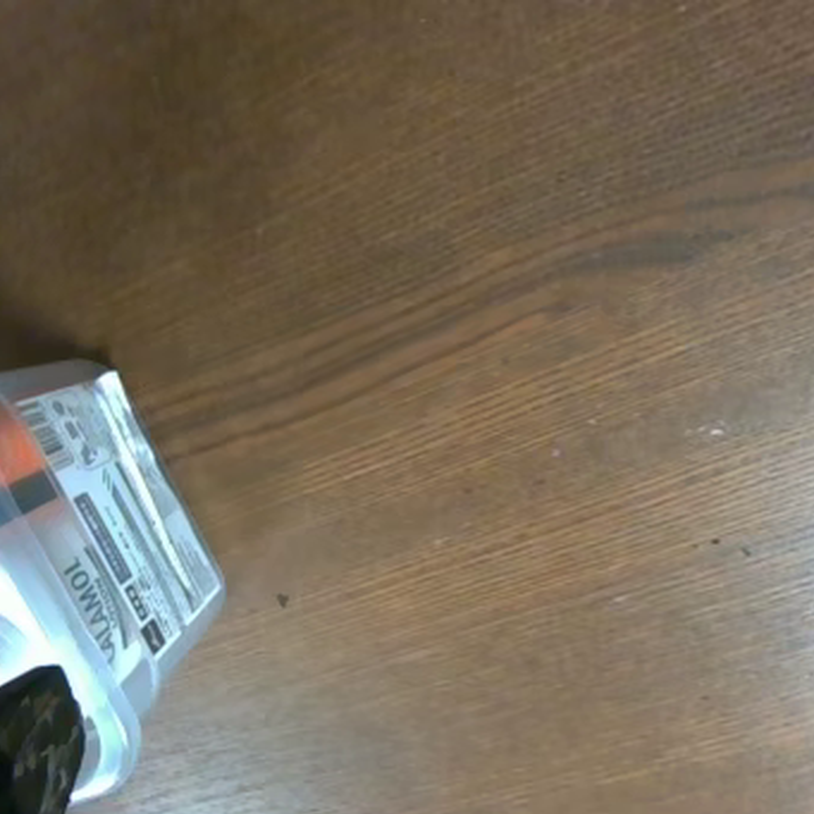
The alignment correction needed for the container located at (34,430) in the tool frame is 127 millimeters left and 27 millimeters down.
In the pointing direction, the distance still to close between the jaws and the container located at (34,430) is 140 millimeters.
